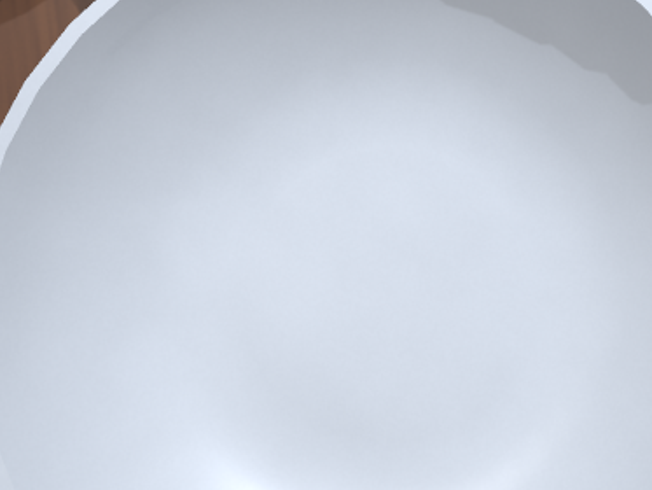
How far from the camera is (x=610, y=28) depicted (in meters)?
0.168

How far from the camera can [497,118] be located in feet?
0.625

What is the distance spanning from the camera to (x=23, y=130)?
0.178 meters

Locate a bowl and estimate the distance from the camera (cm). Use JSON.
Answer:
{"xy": [374, 282], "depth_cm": 19.5}

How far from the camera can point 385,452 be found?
7.66 inches

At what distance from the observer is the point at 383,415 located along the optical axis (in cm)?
19.5

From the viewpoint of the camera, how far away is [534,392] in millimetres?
190
